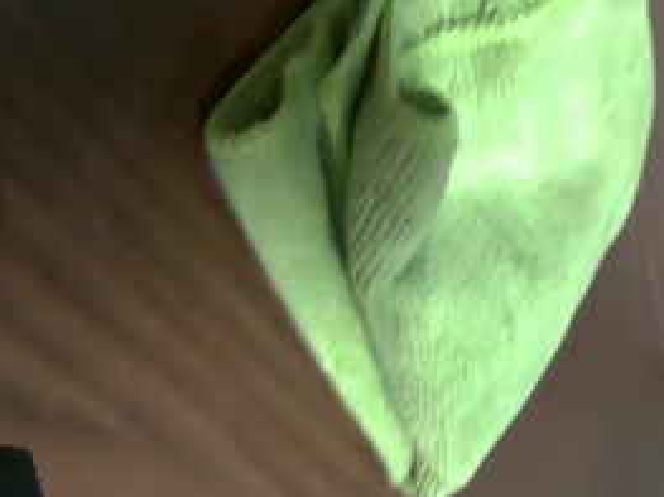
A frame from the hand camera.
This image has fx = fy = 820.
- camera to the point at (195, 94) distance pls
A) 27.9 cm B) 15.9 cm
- B)
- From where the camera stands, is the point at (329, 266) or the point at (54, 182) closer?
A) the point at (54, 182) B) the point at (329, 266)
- A)
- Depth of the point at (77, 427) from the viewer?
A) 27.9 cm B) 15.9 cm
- B)
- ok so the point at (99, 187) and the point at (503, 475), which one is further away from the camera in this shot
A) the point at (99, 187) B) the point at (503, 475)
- B)
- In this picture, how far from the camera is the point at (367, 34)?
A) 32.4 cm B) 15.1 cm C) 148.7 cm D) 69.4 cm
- B)
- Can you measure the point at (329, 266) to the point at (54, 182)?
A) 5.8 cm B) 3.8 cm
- A)
